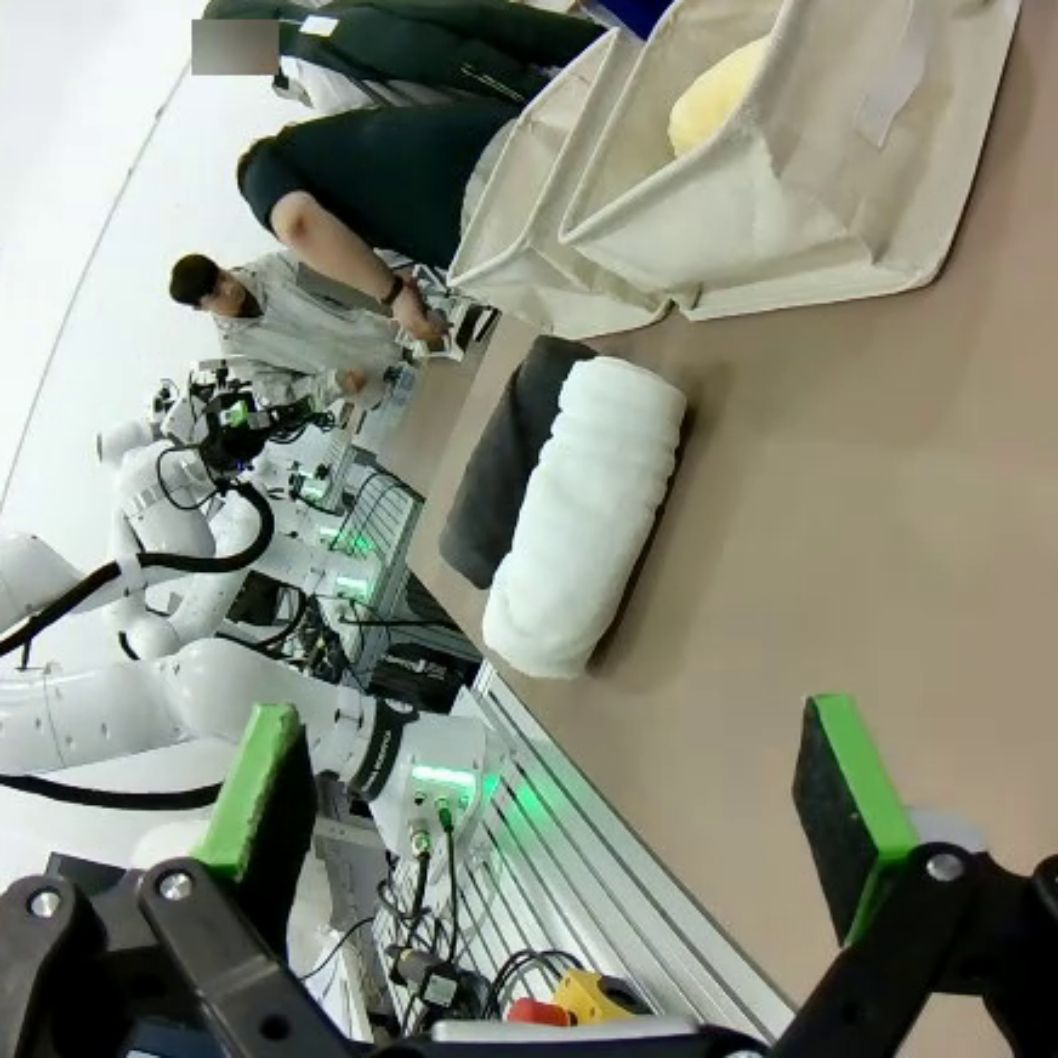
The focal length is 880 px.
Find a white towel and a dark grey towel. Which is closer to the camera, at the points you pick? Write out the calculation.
White towel: at (607, 457), depth ~ 55.2 cm
Dark grey towel: at (479, 530), depth ~ 70.9 cm
Compare the depths: 55.2 < 70.9
Closer to the camera: white towel
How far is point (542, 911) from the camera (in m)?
0.800
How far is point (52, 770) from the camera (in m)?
0.819
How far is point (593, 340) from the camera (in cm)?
82.5
